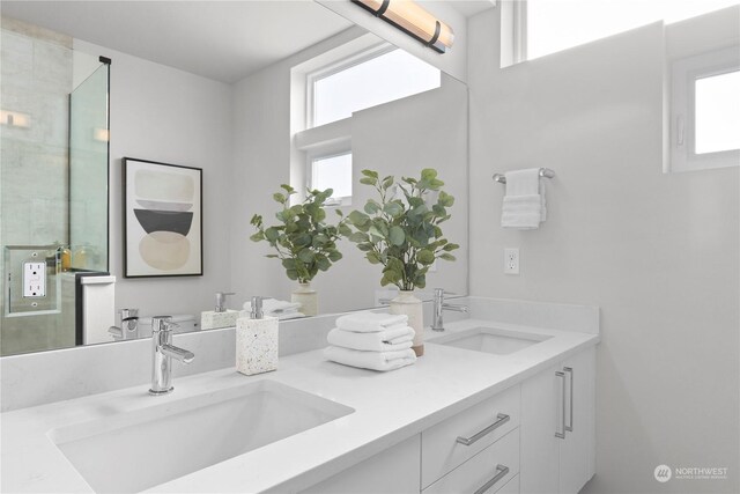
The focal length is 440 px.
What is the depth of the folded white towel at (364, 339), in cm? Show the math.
Edge pixels: (327, 340), (413, 339)
True span ~ 23.5 cm
Apparent span = sqrt((413 - 327)**2 + (340 - 339)**2) = 86 px
Depth = focal length * true span / apparent span = 440 * 23.5 / 86 = 120.2 cm
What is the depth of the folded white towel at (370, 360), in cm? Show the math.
Edge pixels: (324, 357), (416, 360)
True span ~ 25.0 cm
Apparent span = sqrt((416 - 324)**2 + (360 - 357)**2) = 92 px
Depth = focal length * true span / apparent span = 440 * 25.0 / 92 = 119.6 cm
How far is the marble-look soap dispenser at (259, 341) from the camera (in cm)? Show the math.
Edge pixels: (257, 296), (256, 374)
True span ~ 19.8 cm
Apparent span = sqrt((257 - 256)**2 + (374 - 296)**2) = 78 px
Depth = focal length * true span / apparent span = 440 * 19.8 / 78 = 111.7 cm
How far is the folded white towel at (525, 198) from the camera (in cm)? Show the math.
Edge pixels: (522, 169), (522, 228)
True span ~ 24.8 cm
Apparent span = 228 - 169 = 59 px
Depth = focal length * true span / apparent span = 440 * 24.8 / 59 = 184.9 cm
